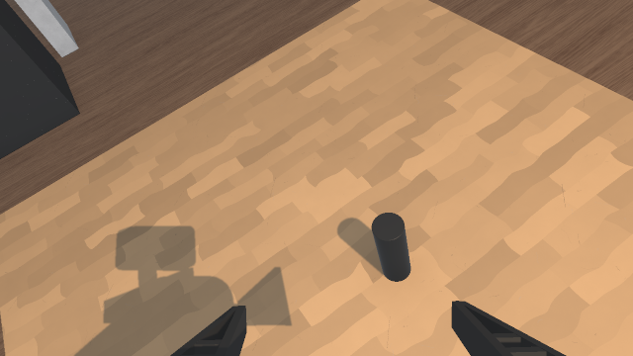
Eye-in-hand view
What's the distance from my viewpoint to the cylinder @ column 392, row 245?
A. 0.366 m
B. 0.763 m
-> A
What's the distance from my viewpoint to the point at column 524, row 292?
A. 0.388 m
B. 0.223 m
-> A
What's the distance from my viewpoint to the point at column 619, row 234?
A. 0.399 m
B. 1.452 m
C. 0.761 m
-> A
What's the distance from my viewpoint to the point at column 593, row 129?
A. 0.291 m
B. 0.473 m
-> B
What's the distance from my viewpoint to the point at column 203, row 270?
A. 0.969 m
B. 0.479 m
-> B
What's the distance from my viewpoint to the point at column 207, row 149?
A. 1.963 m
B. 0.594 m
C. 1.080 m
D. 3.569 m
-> B
